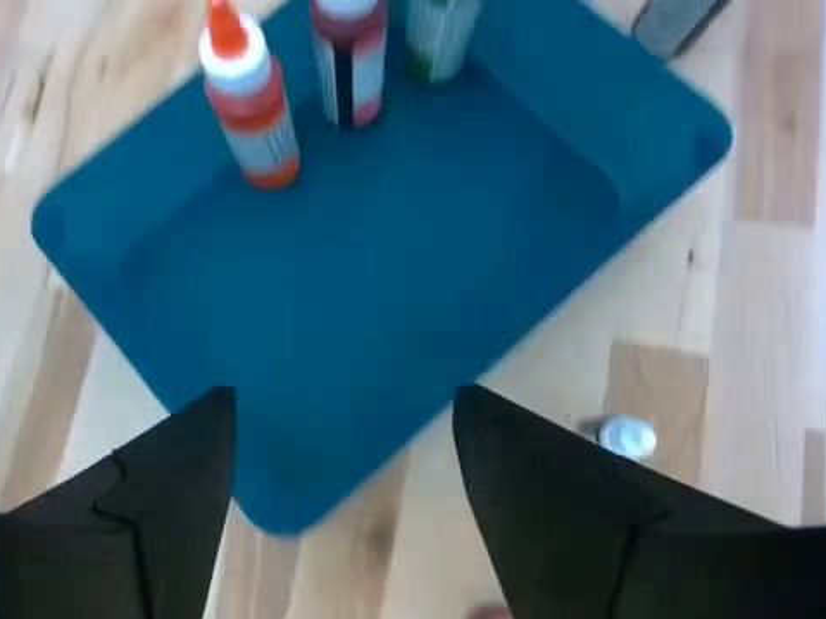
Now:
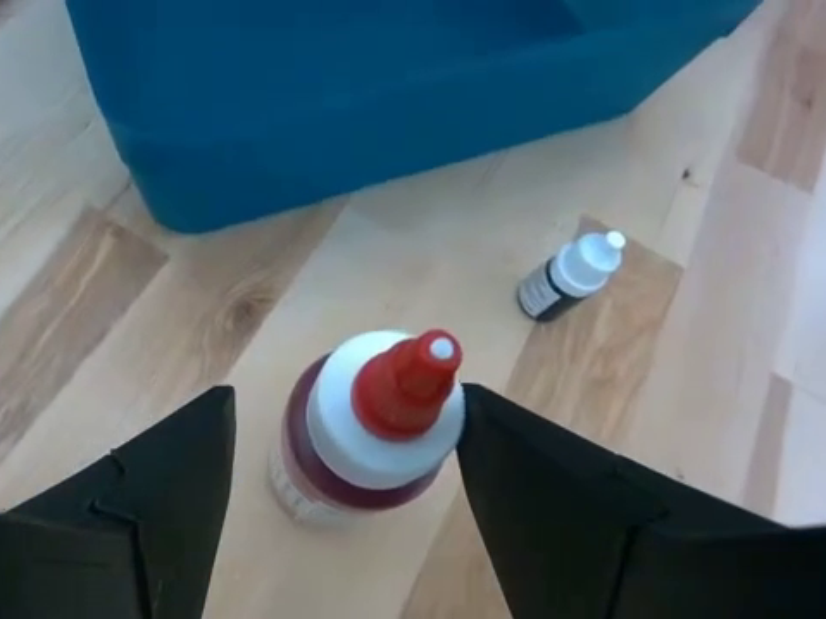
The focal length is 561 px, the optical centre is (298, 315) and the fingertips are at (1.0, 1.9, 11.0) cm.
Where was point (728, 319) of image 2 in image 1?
[760, 393]
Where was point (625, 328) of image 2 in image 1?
[672, 437]
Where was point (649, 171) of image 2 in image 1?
[659, 271]
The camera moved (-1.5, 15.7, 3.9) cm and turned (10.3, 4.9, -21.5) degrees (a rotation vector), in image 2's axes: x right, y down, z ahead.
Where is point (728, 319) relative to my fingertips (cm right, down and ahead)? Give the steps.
Match in image 1: (760, 393)
Lens distortion: small
Corrected for the turn = (760, 393) rotated by (-10.3, -4.9, 21.5) degrees = (635, 649)
Disparity in y = 649 - 319 = 330 px
Pixels from centre = 649 - 315 = 334 px
Depth = (focal length * move down - pixels from centre * move ahead) / disparity = (561 * 15.7 - 334 * 3.9) / 330 = (8807.7 - 1302.6) / 330 = 7505.1 / 330 = 22.7 cm
Right of the camera: about 17.6 cm
Down from the camera: about 0.2 cm
From the fingertips = (right, down, depth) - fingertips = (17.6, 0.2, 22.7) - (1.0, 1.9, 11.0) = (16.6, -1.7, 11.7) cm
Between the fingers? no
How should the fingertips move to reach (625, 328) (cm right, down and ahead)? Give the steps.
Match in image 1: (672, 437)
Lens distortion: small
Corrected for the turn = (672, 437) rotated by (-10.3, -4.9, 21.5) degrees = (543, 664)
Disparity in y = 664 - 328 = 336 px
Pixels from centre = 664 - 315 = 349 px
Depth = (focal length * move down - pixels from centre * move ahead) / disparity = (561 * 15.7 - 349 * 3.9) / 336 = (8807.7 - 1361.1) / 336 = 7446.6 / 336 = 22.2 cm
Right of the camera: about 13.1 cm
Down from the camera: about 0.5 cm
From the fingertips = (right, down, depth) - fingertips = (13.1, 0.5, 22.2) - (1.0, 1.9, 11.0) = (12.1, -1.4, 11.2) cm
Between the fingers? no
